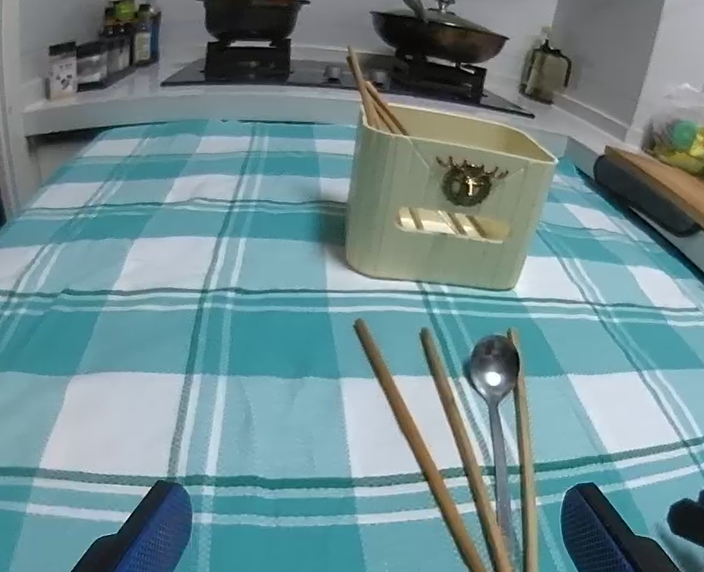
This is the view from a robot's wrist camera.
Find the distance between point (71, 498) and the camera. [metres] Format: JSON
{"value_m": 0.195}
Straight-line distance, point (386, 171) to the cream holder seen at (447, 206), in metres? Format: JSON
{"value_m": 0.056}
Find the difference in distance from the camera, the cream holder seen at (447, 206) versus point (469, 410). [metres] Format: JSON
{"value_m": 0.082}
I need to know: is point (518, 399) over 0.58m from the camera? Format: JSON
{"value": false}
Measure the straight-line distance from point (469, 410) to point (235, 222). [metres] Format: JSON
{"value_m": 0.293}
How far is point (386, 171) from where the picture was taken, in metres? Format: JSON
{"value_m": 0.353}
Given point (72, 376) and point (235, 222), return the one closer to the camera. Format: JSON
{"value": "point (72, 376)"}
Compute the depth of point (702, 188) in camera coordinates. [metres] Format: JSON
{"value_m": 0.663}
